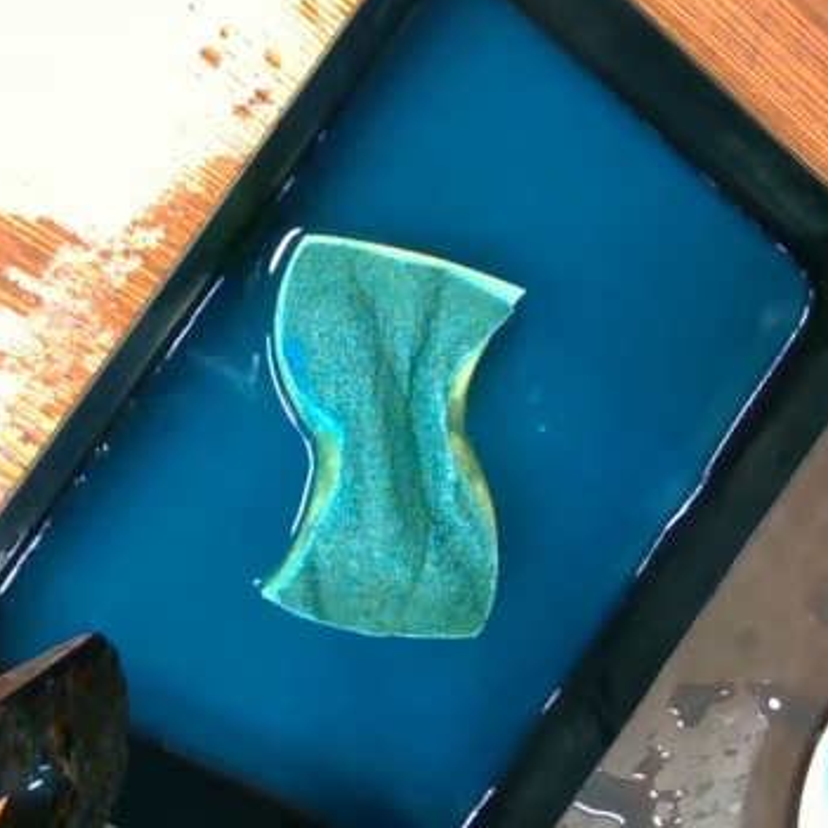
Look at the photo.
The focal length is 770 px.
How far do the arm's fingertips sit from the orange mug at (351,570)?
not in view
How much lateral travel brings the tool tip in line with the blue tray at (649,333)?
4.9 cm right
